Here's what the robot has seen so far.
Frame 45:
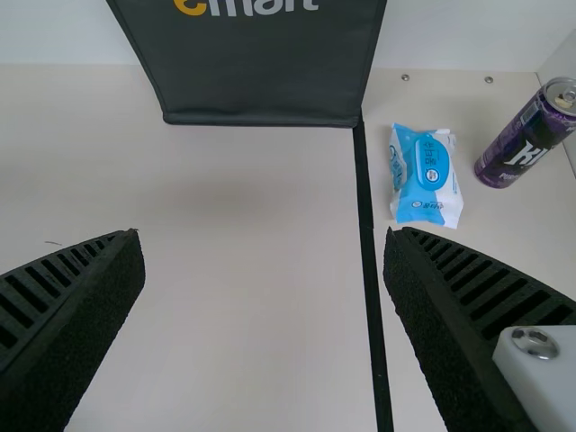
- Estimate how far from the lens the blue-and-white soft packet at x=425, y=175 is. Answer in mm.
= 438
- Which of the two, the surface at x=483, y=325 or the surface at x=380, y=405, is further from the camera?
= surface at x=380, y=405
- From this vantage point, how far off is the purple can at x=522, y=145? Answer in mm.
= 415
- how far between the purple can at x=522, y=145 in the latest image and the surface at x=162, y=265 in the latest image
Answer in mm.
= 459
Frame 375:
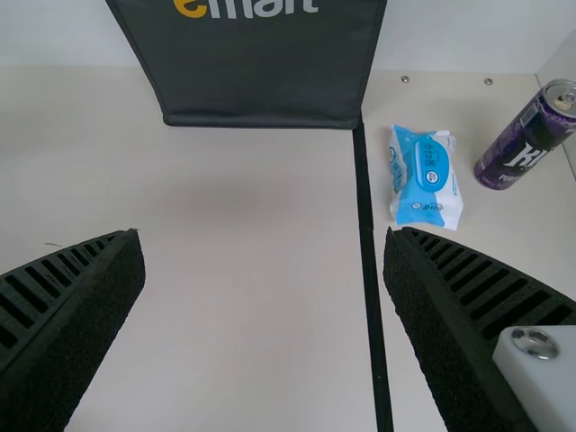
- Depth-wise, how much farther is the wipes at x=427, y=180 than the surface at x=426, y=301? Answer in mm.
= 355
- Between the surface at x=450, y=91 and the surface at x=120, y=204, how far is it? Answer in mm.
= 537
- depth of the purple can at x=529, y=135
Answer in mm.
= 401
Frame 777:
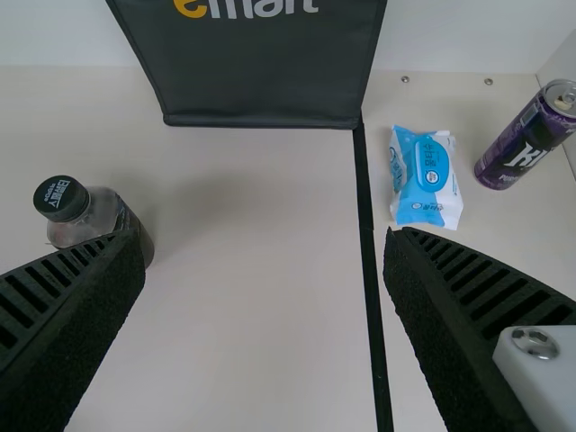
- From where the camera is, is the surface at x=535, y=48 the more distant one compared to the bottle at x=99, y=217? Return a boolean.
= true
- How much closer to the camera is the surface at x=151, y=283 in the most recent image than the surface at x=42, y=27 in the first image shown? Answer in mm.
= 93
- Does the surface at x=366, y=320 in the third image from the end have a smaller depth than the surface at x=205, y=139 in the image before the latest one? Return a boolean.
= true
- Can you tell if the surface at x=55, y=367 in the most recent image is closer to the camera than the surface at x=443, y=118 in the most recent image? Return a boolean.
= true
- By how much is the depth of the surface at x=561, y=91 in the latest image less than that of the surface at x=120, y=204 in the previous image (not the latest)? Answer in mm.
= 102
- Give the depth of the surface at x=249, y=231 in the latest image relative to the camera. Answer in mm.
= 463
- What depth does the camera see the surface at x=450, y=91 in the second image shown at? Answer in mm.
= 574
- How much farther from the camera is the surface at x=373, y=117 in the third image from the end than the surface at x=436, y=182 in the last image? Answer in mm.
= 108
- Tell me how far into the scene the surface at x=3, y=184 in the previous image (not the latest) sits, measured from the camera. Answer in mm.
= 488
